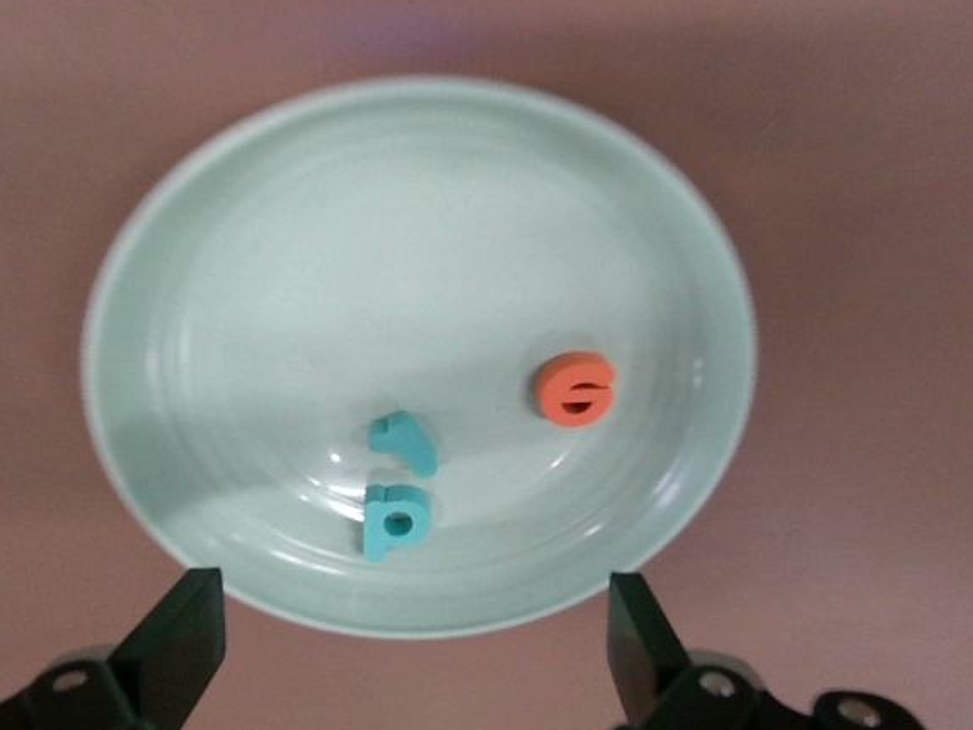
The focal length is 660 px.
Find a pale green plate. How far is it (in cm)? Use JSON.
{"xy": [428, 191], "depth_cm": 18.7}
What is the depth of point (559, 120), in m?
0.164
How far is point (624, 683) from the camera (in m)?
0.133
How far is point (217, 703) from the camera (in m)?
0.306
